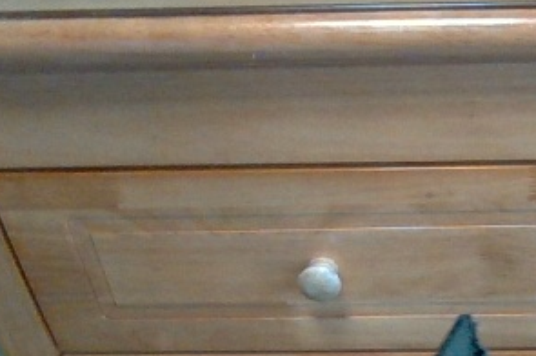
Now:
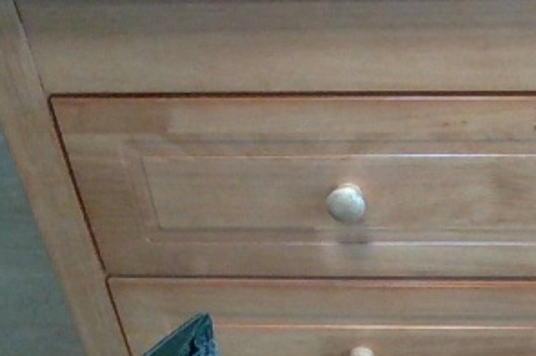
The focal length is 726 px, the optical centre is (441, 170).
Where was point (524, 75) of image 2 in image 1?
[516, 143]
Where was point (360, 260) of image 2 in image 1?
[339, 334]
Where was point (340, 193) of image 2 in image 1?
[313, 272]
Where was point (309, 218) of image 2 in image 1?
[281, 293]
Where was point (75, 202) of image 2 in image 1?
[19, 280]
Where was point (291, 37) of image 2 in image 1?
[251, 106]
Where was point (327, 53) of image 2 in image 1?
[294, 123]
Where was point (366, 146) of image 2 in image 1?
[340, 219]
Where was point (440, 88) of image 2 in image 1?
[422, 158]
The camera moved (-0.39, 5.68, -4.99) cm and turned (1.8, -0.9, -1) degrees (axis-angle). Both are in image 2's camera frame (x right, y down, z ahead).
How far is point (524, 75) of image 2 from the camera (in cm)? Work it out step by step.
In image 1: (516, 143)
Lens distortion: small
Corrected for the turn = (516, 143) rotated by (-1.8, 0.9, 1) degrees = (528, 167)
Parallax in y = 167 − 75 = 92 px
Pixels from centre = 167 − 170 = -3 px
Depth = (focal length × move down − pixels from centre × move ahead) ÷ parallax = (726 × 5.68 − (-3) × (-4.99)) ÷ 92 = (4123.68 − 14.97) ÷ 92 = 4108.71 ÷ 92 = 44.7 cm
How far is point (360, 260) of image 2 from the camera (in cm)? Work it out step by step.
In image 1: (339, 334)
Lens distortion: small
Corrected for the turn = (339, 334) rotated by (-1.8, 0.9, 1) degrees = (347, 356)
Parallax in y = 356 − 260 = 96 px
Pixels from centre = 356 − 170 = 186 px
Depth = (focal length × move down − pixels from centre × move ahead) ÷ parallax = (726 × 5.68 − 186 × (-4.99)) ÷ 96 = (4123.68 − (-928.14)) ÷ 96 = 5051.82 ÷ 96 = 52.6 cm
